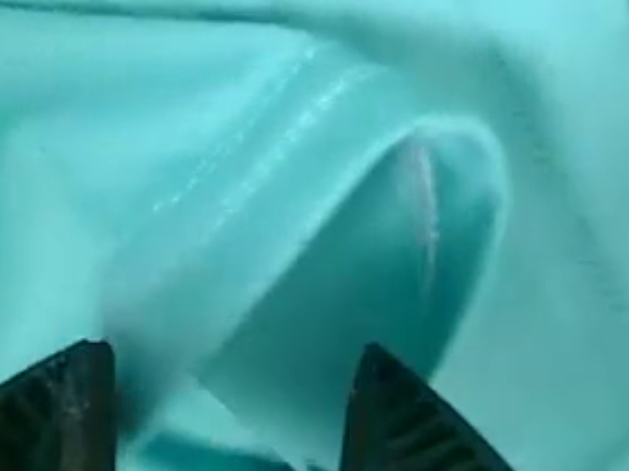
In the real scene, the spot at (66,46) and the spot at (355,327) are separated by 2.3 inches, point to point.
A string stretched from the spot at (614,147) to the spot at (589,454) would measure 2.1 inches.
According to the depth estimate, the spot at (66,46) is 5.1 inches from the camera.
